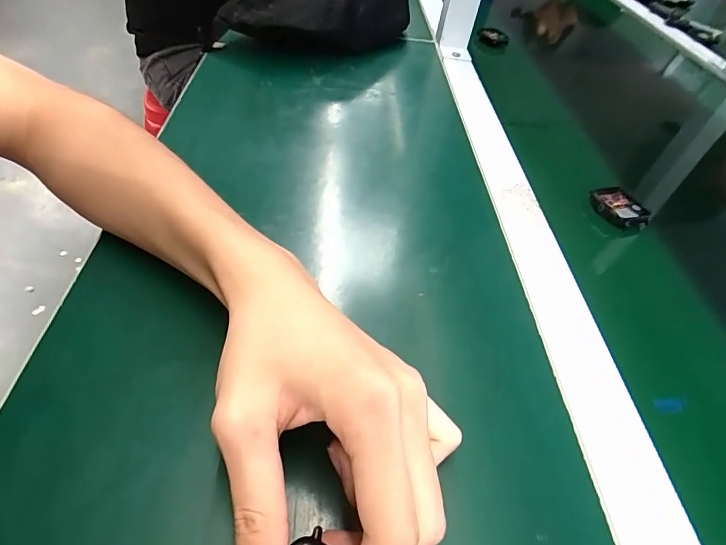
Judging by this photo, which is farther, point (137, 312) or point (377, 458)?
point (137, 312)

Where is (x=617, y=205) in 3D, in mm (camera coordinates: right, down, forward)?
(223, -58, 386)

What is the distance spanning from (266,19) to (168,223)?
38.1 centimetres

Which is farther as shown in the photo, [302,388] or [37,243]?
[37,243]

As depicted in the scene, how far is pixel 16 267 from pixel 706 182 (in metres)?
1.818

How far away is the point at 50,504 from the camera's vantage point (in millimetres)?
179

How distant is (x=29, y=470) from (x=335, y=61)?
20.09 inches

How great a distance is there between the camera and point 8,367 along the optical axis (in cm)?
99.1

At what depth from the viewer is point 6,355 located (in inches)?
39.46

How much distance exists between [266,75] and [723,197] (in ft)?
3.735

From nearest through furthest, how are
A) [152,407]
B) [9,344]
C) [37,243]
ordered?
[152,407], [9,344], [37,243]

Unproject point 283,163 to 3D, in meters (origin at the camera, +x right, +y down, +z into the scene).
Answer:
(-0.071, -0.096, 0.376)

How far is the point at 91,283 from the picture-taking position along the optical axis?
0.872 feet

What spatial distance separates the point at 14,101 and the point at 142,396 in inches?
9.05

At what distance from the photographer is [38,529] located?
0.172 meters

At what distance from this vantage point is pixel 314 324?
0.192m

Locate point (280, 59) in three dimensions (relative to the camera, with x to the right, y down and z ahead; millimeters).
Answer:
(-104, -267, 533)

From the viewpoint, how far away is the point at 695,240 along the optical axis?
1.551m

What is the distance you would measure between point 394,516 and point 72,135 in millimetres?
299

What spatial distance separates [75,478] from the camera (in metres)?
0.187

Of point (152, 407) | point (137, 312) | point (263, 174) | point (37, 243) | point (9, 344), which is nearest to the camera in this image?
point (152, 407)

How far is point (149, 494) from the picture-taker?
183 millimetres

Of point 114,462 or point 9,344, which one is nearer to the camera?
point 114,462
